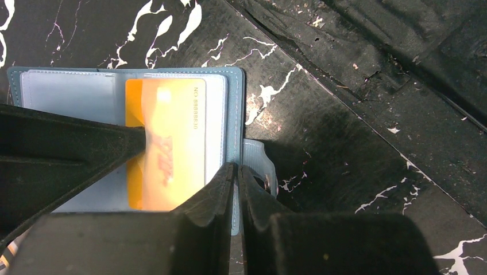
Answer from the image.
To bring the tool in line with the orange plastic credit card at x=165, y=100, nudge it left.
The orange plastic credit card at x=165, y=100 is at a depth of 15.1 centimeters.
